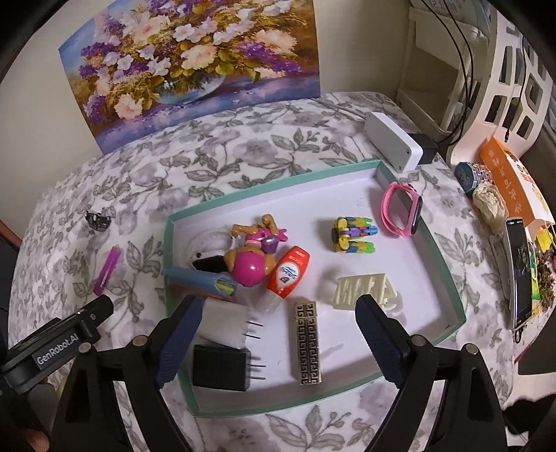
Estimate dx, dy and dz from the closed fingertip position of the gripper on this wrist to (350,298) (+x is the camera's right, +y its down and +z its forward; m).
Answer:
(0.061, 0.014, 0.039)

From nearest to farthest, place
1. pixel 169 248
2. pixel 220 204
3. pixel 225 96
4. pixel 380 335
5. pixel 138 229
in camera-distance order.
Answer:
1. pixel 380 335
2. pixel 169 248
3. pixel 220 204
4. pixel 138 229
5. pixel 225 96

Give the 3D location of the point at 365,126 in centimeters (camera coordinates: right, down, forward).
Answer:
(15.4, -19.5, 31.0)

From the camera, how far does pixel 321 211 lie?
0.25 metres

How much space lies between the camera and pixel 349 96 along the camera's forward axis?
0.39 meters

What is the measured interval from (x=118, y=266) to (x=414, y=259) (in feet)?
1.30

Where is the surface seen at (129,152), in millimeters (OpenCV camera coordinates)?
(-353, -208, 388)

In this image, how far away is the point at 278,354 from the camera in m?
0.18

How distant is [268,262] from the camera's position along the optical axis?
20.0 cm

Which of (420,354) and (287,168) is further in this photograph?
(287,168)

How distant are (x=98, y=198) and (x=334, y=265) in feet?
1.54

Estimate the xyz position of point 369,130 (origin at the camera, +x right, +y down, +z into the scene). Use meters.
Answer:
(0.157, -0.184, 0.304)

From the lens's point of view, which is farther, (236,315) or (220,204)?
(220,204)

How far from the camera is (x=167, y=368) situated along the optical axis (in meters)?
0.06

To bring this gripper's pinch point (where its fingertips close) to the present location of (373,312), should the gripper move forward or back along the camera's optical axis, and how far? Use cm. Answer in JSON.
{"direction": "back", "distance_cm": 4.0}

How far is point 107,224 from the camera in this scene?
0.925 feet

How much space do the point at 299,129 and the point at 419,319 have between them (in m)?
0.34

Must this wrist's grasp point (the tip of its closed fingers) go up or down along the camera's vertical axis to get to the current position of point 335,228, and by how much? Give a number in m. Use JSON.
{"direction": "up", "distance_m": 0.047}

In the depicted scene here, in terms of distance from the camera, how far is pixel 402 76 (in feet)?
1.22

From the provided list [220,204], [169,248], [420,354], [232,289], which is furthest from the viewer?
[220,204]

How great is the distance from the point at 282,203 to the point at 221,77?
32.3cm

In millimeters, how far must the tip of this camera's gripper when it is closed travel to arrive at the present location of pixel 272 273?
77

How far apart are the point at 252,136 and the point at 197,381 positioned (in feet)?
1.18

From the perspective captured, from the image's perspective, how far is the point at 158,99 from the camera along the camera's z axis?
1.137ft

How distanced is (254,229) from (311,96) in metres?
0.36

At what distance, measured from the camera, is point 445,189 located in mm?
256

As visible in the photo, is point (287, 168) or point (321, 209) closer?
point (321, 209)
